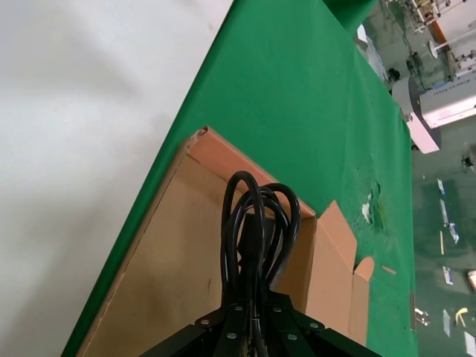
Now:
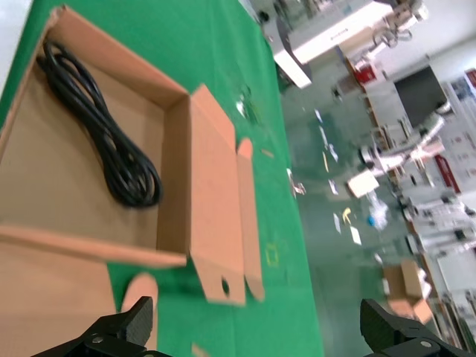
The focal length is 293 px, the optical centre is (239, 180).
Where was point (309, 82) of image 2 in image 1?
[436, 149]
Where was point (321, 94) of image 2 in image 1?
[448, 160]
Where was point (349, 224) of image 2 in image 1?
[463, 327]
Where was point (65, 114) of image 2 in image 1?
[179, 241]
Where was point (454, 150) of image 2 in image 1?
out of view
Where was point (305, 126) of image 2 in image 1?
[422, 196]
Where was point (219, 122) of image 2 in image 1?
[342, 242]
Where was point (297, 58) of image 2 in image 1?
[427, 122]
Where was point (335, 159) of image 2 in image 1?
[455, 240]
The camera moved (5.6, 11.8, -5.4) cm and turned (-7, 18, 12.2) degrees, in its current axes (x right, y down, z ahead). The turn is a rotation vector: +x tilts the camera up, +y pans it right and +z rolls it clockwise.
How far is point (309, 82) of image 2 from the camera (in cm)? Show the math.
Match in image 1: (436, 149)
Lens distortion: small
Corrected for the turn = (436, 149) rotated by (7, -18, -12.2) degrees = (313, 91)
Disparity in y = 91 − 82 = 9 px, too small to triangulate
Depth ≈ 305.3 cm
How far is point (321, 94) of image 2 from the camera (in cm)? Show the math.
Match in image 1: (448, 160)
Lens distortion: small
Corrected for the turn = (448, 160) rotated by (7, -18, -12.2) degrees = (324, 100)
Disparity in y = 100 − 94 = 6 px, too small to triangulate
Depth ≈ 469.4 cm
